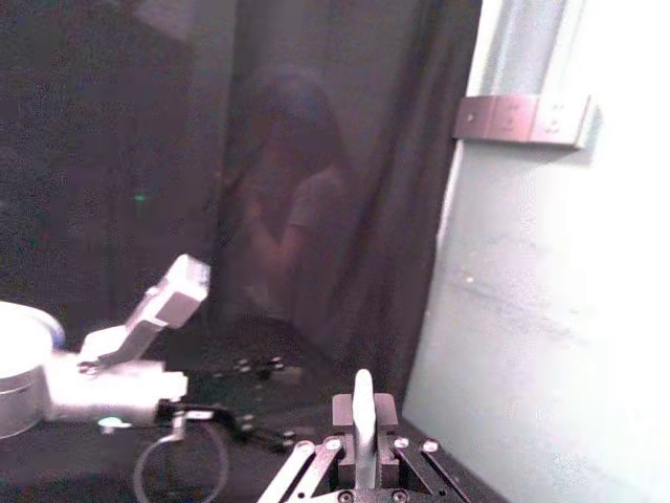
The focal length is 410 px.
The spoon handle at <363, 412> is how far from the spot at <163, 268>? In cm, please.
It's about 73.0 cm.
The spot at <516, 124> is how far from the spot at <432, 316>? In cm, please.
It's about 45.3 cm.
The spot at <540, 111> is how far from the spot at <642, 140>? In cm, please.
It's about 16.7 cm.
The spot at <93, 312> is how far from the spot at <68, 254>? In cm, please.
It's about 12.0 cm.
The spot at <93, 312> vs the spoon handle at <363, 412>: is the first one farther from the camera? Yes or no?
Yes.
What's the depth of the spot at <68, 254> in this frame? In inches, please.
About 28.2 in.
